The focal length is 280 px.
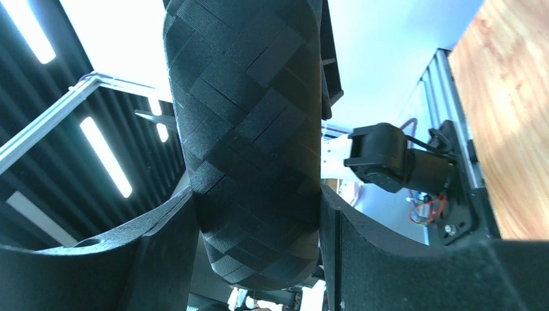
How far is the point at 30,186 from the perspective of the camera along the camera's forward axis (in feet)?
6.932

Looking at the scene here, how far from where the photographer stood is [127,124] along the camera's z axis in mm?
2977

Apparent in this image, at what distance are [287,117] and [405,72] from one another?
640 millimetres

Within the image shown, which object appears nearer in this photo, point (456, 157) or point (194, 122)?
point (194, 122)

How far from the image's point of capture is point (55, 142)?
7.254ft

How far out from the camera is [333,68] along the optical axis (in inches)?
7.41

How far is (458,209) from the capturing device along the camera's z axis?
0.366 meters

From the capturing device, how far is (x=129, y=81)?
0.879 metres

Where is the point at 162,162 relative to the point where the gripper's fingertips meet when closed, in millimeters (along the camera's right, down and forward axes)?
(-1481, 103, 3640)

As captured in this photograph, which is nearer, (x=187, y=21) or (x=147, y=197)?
(x=187, y=21)

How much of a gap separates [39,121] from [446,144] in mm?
942

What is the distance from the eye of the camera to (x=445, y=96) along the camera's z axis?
50.1 centimetres

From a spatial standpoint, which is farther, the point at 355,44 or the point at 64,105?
the point at 64,105

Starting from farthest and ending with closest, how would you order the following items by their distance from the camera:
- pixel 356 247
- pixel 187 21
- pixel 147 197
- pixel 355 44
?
pixel 147 197
pixel 355 44
pixel 187 21
pixel 356 247

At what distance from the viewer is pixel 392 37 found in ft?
1.924

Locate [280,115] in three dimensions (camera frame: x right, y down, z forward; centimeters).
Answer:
(0.3, -1.4, 10.1)

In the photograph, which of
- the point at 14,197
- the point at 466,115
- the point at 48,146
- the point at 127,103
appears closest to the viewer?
the point at 466,115

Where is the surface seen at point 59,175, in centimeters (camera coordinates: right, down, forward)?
(-179.5, 18.5, 232.5)

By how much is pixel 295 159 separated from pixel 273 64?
0.036 m

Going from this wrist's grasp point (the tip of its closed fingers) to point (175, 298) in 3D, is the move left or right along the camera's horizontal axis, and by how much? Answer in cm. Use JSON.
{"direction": "left", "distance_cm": 2.4}

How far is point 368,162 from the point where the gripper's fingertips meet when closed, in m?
0.272

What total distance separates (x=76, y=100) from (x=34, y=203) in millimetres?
1911

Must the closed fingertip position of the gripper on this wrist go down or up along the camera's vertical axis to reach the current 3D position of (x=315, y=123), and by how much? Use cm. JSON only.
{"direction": "up", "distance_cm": 3.2}

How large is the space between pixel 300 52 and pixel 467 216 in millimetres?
360

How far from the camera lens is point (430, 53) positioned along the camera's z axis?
59.2 centimetres

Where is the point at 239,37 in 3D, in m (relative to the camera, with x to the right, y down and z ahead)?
(-0.011, -0.039, 0.092)
